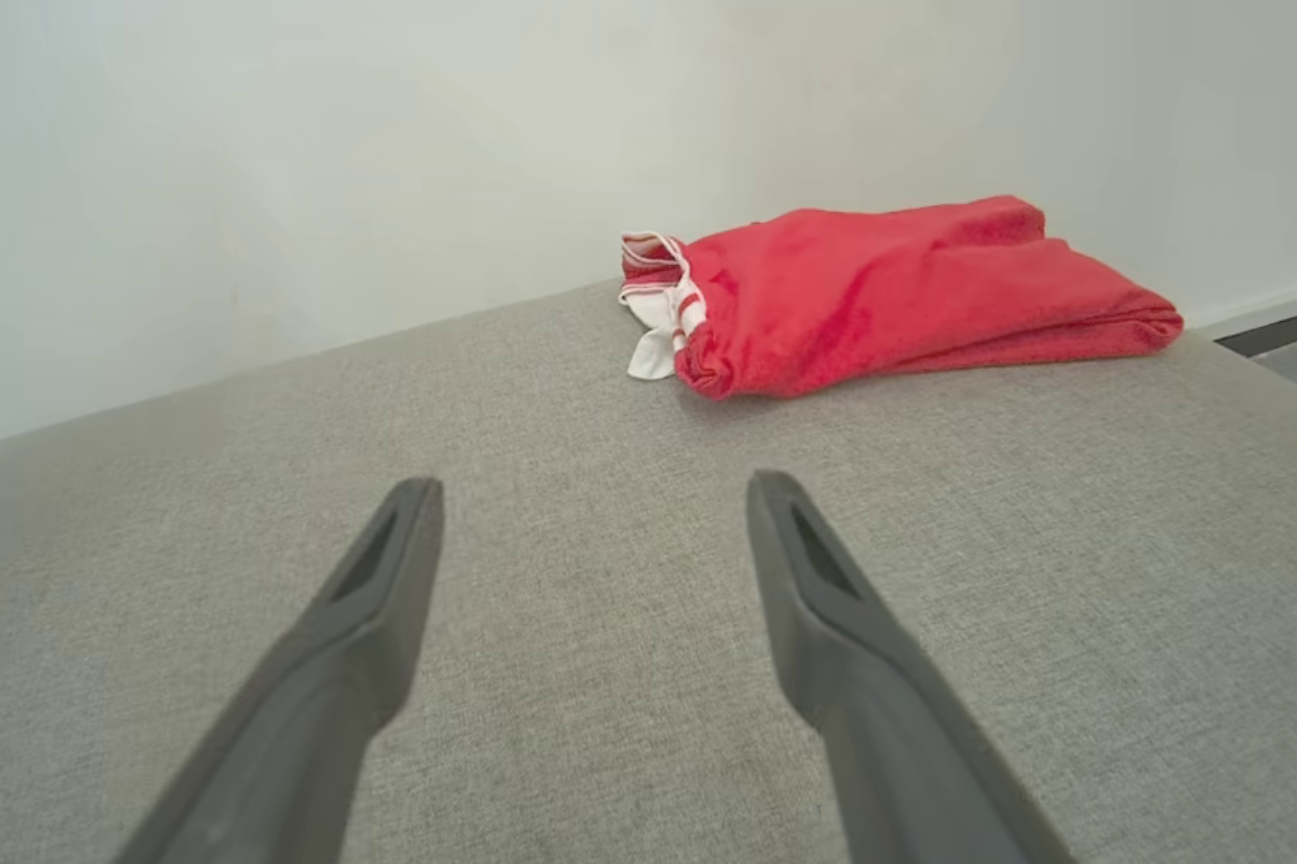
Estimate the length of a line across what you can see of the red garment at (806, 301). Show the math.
True size ≈ 20.3 cm
Edge pixels: (645, 321), (1106, 266)
Size in the image = sqrt((1106 - 645)^2 + (321 - 266)^2) = 464 px
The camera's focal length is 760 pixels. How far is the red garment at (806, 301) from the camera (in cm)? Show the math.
Depth = focal length * true size / size in the image = 760 * 20.3 / 464 = 33.2 cm
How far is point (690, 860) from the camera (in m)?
0.172
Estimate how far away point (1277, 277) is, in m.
0.818
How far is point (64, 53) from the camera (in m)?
0.475
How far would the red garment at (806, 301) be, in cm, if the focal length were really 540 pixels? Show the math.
Depth = focal length * true size / size in the image = 540 * 20.3 / 464 = 23.6 cm
